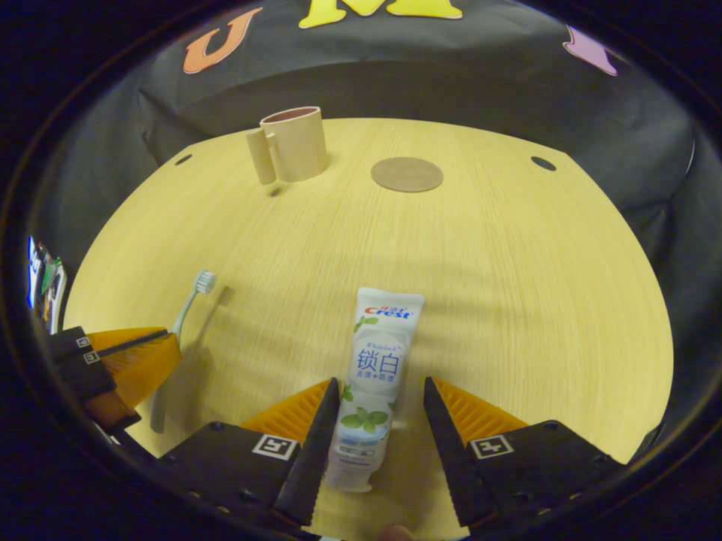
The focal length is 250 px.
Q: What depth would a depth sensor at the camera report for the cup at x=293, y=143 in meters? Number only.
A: 0.244
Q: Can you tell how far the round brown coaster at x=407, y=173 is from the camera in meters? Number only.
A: 0.283
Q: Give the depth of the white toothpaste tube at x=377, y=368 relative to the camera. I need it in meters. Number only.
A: 0.123
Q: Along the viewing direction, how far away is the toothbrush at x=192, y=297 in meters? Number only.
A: 0.169
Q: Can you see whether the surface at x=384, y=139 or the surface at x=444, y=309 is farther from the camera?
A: surface at x=384, y=139
